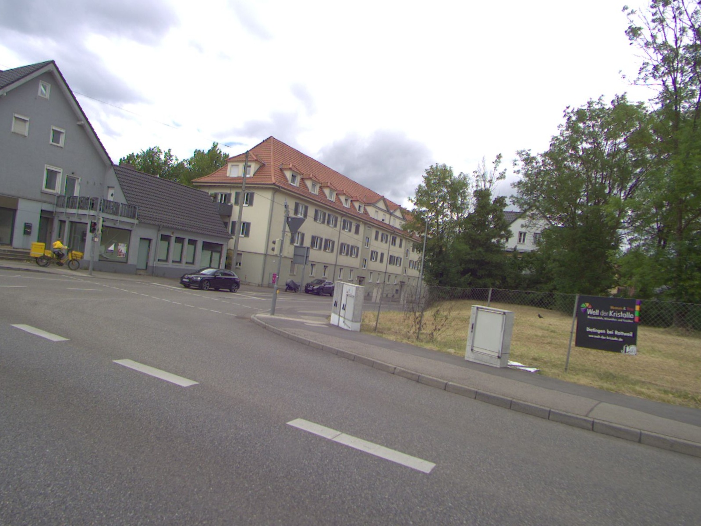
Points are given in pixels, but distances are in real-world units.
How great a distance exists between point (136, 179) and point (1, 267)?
13.5 m

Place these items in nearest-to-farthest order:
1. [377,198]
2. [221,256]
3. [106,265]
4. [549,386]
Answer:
[549,386]
[106,265]
[221,256]
[377,198]

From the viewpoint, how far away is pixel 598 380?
8.59 meters

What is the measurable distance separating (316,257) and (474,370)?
4087cm

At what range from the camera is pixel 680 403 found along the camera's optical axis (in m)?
7.33

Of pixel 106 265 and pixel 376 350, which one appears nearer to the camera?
pixel 376 350

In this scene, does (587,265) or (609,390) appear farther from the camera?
(587,265)

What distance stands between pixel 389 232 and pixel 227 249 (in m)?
34.2

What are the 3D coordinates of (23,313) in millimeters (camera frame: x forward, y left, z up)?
(8565, 6793, -1012)

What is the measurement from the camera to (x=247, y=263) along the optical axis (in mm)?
41155

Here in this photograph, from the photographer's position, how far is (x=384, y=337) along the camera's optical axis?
1215 cm

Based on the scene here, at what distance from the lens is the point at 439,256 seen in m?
37.2

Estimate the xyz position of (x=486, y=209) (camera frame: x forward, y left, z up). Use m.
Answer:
(39.73, -12.11, 4.62)

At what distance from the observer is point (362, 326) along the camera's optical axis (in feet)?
48.9

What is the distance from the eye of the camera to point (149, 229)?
29041mm

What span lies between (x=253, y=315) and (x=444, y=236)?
23.0 m

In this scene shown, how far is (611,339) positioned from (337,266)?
45150 mm

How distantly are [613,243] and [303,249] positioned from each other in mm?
25370

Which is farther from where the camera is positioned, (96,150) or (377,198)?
(377,198)

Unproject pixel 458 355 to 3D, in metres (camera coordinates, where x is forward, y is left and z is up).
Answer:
(9.92, -2.43, -2.03)

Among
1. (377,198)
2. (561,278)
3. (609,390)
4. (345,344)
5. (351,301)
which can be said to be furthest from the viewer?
(377,198)

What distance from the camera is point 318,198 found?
47.5 meters

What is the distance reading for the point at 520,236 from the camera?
4882 centimetres
